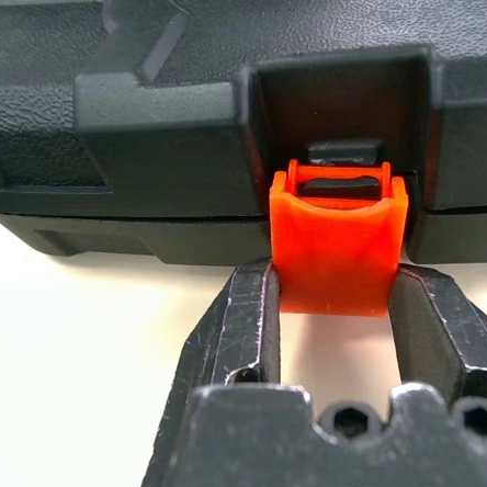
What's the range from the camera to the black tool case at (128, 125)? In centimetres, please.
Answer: approximately 8.4 centimetres
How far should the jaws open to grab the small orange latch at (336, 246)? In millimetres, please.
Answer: approximately 27 millimetres
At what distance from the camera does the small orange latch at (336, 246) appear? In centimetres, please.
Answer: approximately 9.1 centimetres
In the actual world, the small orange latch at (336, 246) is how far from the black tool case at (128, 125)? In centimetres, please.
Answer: approximately 4.8 centimetres
